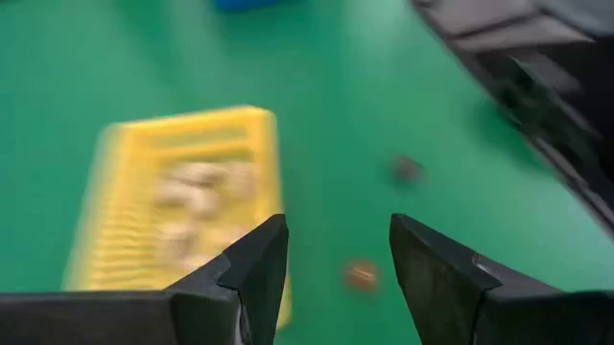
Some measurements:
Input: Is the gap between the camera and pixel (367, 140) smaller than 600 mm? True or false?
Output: true
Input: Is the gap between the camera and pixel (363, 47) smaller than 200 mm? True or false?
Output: false
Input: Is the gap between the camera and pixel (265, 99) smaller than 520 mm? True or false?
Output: true
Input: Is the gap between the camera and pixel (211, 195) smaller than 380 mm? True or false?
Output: true
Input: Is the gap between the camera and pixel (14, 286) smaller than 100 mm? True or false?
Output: false
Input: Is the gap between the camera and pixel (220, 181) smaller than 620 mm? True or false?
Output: true
